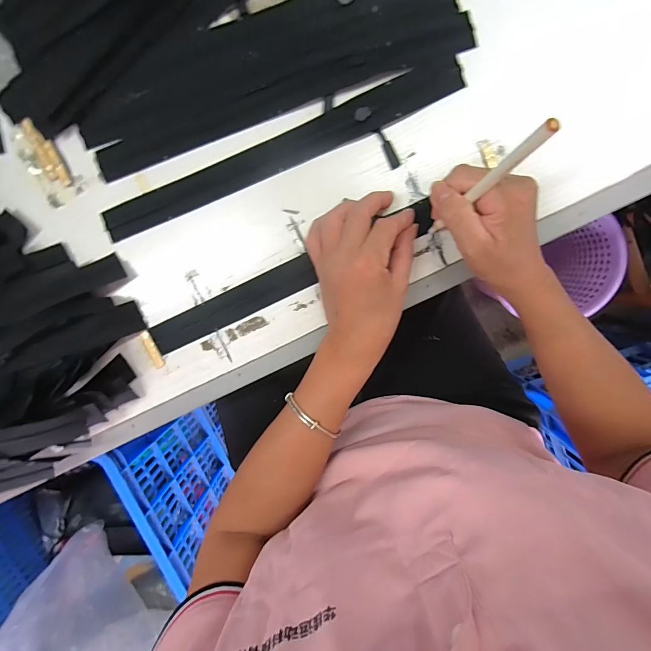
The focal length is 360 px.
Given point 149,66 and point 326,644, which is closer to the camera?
point 326,644

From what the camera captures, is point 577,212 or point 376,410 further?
point 376,410

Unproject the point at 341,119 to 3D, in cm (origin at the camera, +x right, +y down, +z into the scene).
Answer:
(1.4, -18.4, 32.2)

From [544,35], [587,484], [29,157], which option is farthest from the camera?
[29,157]

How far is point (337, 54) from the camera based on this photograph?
31.4 cm

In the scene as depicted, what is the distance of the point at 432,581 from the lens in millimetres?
208

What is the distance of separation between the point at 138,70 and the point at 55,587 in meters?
0.802

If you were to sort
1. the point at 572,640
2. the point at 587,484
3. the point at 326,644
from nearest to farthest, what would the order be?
1. the point at 572,640
2. the point at 326,644
3. the point at 587,484

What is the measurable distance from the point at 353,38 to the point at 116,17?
0.210 meters

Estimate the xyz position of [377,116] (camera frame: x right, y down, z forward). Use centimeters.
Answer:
(4.5, -18.3, 31.6)

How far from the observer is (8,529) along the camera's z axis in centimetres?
71.4

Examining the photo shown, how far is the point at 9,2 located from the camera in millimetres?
317

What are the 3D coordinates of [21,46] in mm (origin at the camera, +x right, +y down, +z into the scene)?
(-276, -253, 327)

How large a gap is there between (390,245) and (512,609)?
0.781ft

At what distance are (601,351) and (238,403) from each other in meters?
0.430

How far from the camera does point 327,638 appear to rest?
192mm

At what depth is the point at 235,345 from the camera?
0.359 metres

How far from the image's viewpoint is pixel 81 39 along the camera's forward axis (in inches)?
12.68

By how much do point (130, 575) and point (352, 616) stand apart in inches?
28.83

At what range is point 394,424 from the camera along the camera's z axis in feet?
1.283

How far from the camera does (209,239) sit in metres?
0.347

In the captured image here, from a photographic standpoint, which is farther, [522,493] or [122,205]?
[122,205]

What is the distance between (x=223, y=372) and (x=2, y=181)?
27.9cm
